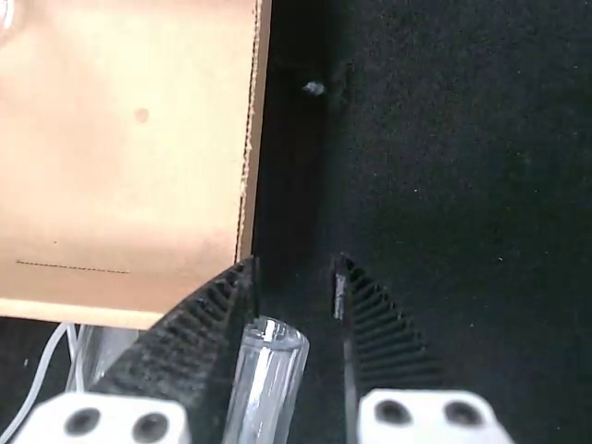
When you look at this photo, can you tell me which of the two, the spot at pixel (223, 151) or the spot at pixel (193, 348), is positioned farther away from the camera that took it?
the spot at pixel (223, 151)
The spot at pixel (151, 338) — depth? [m] A rough figure will do.
0.10 metres
how far between the spot at pixel (176, 327) and the spot at pixel (193, 348)
[m] A rough figure will do.
0.01 metres
How much distance separates the camera from the spot at pixel (176, 327)? [m] A rough figure will do.
0.10 metres
For this image, determine the depth of the spot at pixel (541, 84). [m] A rough figure will do.
0.17 metres
